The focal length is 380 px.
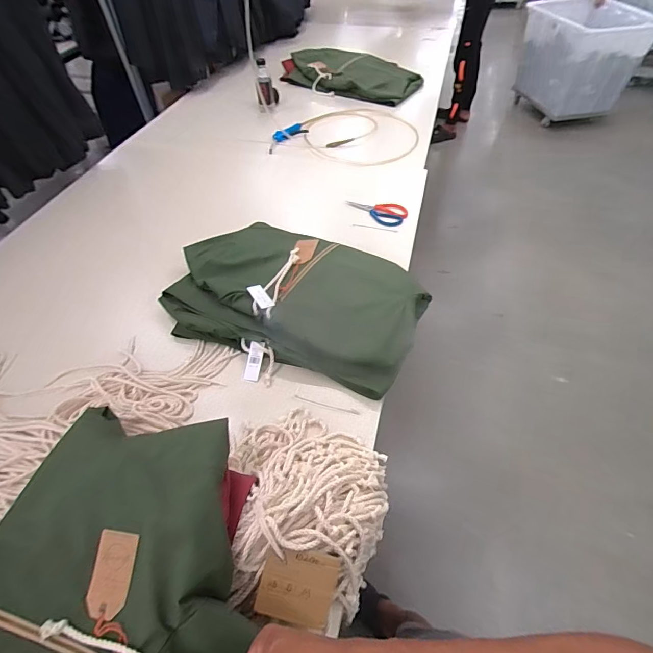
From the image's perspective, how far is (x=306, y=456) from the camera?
0.651m

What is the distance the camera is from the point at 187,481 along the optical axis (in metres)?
0.532

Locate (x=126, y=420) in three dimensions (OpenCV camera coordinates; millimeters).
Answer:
(-371, 174, 700)

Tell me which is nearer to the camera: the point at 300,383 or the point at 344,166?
the point at 300,383

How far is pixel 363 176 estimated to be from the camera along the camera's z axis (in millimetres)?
1351

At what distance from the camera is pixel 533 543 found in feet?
4.283

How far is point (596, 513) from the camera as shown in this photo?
1289 mm

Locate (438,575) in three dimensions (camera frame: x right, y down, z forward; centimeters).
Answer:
(37.3, 82.8, 125.9)

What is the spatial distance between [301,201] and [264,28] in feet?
4.404

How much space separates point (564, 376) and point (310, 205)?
1270mm

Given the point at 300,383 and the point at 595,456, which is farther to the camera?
the point at 595,456

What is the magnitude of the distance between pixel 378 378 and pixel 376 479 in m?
0.204

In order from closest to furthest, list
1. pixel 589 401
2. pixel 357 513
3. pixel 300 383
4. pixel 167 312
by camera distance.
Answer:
pixel 357 513 → pixel 300 383 → pixel 167 312 → pixel 589 401

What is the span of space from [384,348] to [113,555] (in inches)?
21.73

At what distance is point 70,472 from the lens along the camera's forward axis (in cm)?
56.9

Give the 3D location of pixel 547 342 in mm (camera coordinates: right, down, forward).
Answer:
(979, 69, 1674)

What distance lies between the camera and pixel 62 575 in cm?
52.6

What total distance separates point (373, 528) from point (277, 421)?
0.248 meters

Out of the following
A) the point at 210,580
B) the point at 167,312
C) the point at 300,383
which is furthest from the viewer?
the point at 167,312

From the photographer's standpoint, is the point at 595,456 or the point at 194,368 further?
the point at 595,456

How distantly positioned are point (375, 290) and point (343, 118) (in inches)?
37.98

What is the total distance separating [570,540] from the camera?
1.274 meters

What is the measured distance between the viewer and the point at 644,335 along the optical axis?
62.81 inches
